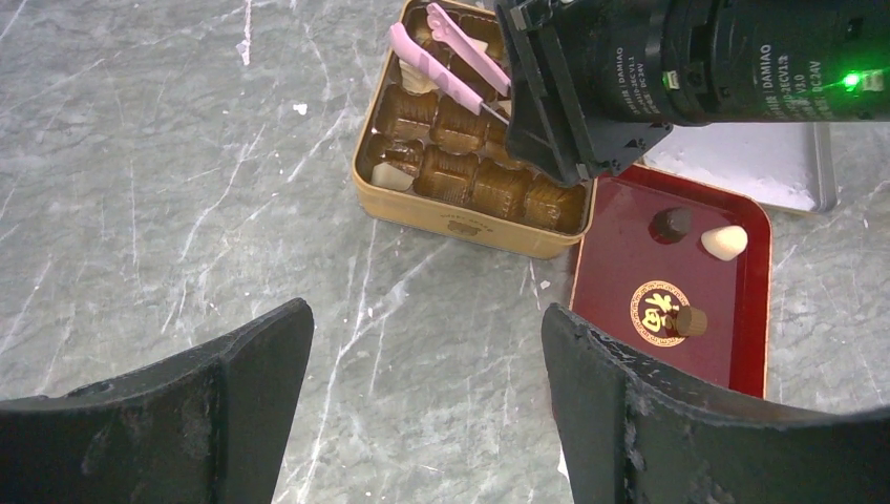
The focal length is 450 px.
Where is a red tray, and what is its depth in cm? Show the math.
Position in the image: (632, 270)
Opposite edges: (580, 246), (769, 302)
Apparent size = sqrt((769 - 580)^2 + (302 - 246)^2) = 197 px
Actual size: about 16.3 cm
Distance = focal length * actual size / apparent size = 450 * 16.3 / 197 = 37.2 cm
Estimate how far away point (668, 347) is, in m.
0.373
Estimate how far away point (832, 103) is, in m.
0.133
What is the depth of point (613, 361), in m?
0.092
